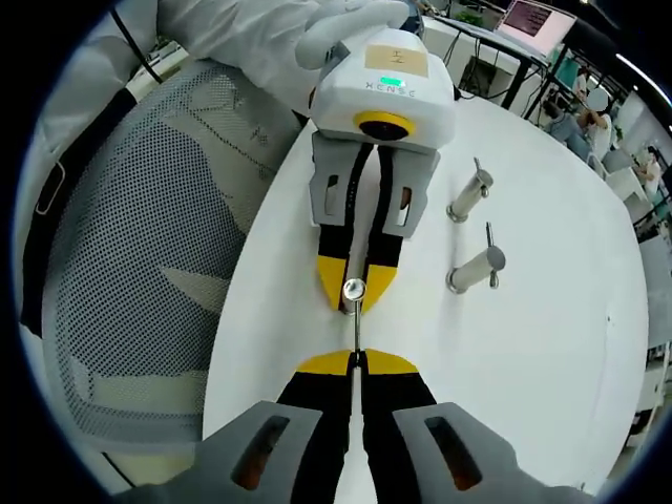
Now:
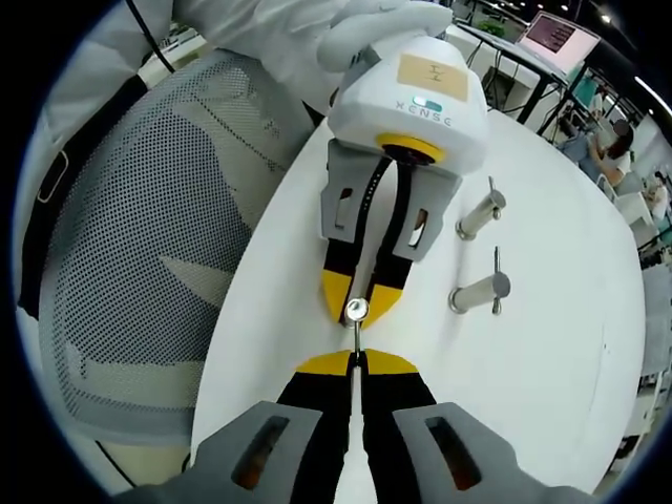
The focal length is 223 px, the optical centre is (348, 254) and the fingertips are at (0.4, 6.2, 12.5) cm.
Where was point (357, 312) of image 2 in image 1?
[355, 292]
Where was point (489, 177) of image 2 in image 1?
[475, 159]
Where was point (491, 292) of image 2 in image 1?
[487, 266]
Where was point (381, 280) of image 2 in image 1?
[375, 261]
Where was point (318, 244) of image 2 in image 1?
[311, 237]
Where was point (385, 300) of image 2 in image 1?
[381, 281]
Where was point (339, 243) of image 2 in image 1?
[331, 227]
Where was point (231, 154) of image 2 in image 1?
[222, 162]
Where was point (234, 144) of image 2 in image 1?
[224, 152]
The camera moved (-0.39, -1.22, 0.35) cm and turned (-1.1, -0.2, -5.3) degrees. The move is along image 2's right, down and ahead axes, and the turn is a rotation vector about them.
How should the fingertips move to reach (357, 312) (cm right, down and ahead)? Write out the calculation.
Match in image 1: (355, 292)
Lens distortion: small
Without the rotation = (355, 292) rotated by (1.1, 0.2, 5.3) degrees = (352, 288)
Disparity in y = 288 - 312 = -24 px
Pixels from centre = 288 - 254 = 34 px
Depth = (focal length * move down - pixels from centre * move ahead) / disparity = (223 * (-1.22) - 34 * 0.35) / (-24) = (-272.06 - 11.9) / (-24) = -283.96 / (-24) = 11.8 cm
Right of the camera = (x - centre x) * depth / focal length = (357 - 348) * 11.8 / 223 = 0.5 cm
Down from the camera = (y - centre y) * depth / focal length = (312 - 254) * 11.8 / 223 = 3.1 cm
From the fingertips = (right, down, depth) - fingertips = (0.5, 3.1, 11.8) - (0.4, 6.2, 12.5) = (0.1, -3.1, -0.7) cm
Would closing now pinch that exact spot? no
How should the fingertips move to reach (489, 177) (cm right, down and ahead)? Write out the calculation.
Match in image 1: (475, 159)
Lens distortion: too large to triangulate
Depth by eye ~ 17.5 cm
Right of the camera ~ 13.6 cm
Down from the camera ~ -7.4 cm
From the fingertips = (right, down, depth) - fingertips = (13.6, -7.4, 17.5) - (0.4, 6.2, 12.5) = (13.2, -13.6, 5.0) cm
Would closing now pinch that exact spot? no
